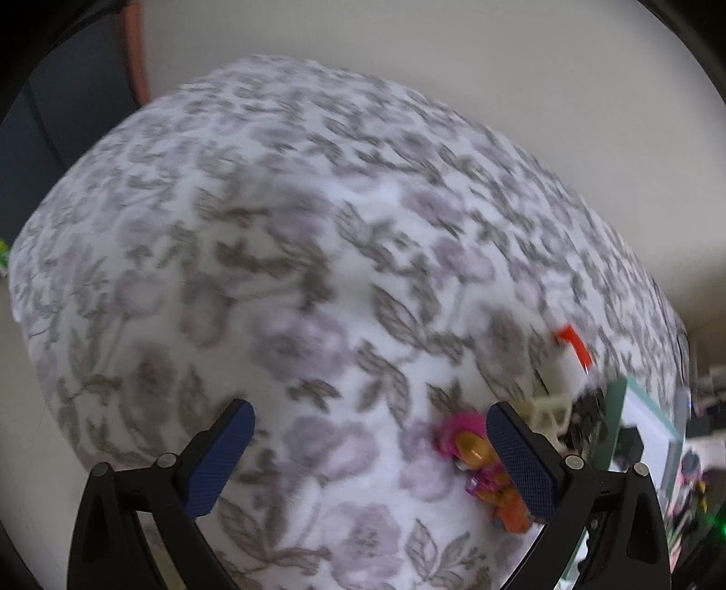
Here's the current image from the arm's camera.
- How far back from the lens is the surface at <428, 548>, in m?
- I'd estimate 0.153m.
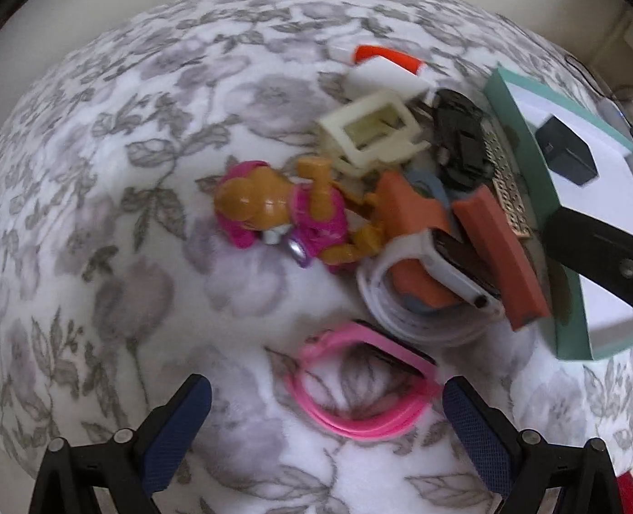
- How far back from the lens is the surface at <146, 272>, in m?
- I'd estimate 0.137m.
